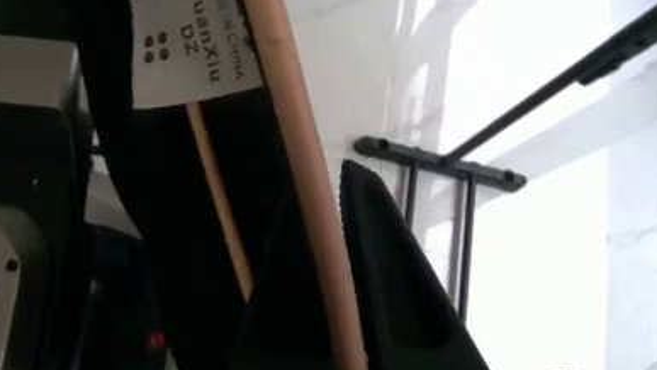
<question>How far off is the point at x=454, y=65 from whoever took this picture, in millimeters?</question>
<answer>1495 mm</answer>
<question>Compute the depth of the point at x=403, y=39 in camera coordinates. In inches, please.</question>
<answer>57.7 in</answer>
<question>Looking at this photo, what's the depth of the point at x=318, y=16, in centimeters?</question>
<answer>140.3 cm</answer>
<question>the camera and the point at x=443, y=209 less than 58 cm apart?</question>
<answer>no</answer>
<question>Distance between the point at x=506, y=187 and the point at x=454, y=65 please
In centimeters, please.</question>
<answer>35.1 cm</answer>
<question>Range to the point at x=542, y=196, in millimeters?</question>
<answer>1479 mm</answer>
